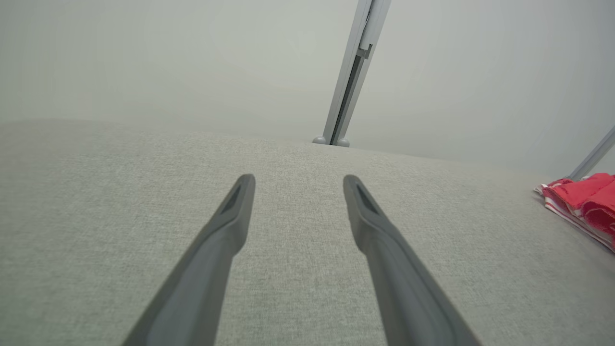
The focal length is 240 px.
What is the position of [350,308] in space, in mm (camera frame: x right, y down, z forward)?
(30, 100, 162)

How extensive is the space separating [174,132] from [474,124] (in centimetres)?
83.7

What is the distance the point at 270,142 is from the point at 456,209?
26.3cm

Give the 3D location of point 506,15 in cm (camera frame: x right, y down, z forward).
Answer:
(50.4, -37.8, 56.5)

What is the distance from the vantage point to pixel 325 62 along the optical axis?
580mm

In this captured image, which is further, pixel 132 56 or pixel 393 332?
pixel 132 56

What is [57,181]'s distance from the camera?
0.209 metres

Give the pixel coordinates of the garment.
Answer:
(583, 203)

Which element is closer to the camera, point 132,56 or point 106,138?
point 106,138

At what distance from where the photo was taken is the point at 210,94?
0.584m

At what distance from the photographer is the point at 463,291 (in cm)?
18.8

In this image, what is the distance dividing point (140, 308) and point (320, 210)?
15.7 cm

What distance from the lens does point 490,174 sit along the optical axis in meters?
0.399

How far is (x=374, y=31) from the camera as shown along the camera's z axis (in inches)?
22.06

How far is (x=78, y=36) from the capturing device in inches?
18.65

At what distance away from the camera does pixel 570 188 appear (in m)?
0.335

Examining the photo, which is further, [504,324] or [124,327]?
[504,324]

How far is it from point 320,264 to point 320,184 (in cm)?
10.7
